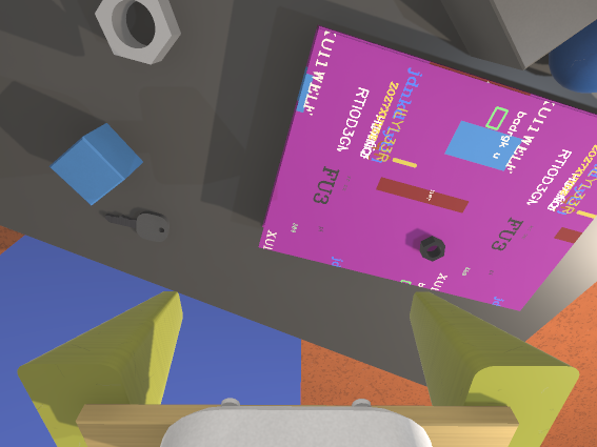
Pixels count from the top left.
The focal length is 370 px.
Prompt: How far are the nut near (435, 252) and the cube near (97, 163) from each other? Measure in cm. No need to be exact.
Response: 20 centimeters

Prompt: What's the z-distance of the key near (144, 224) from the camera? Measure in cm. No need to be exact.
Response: 25 centimeters

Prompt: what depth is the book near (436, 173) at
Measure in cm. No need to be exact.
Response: 21 centimeters

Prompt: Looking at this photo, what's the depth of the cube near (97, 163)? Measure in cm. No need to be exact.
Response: 20 centimeters

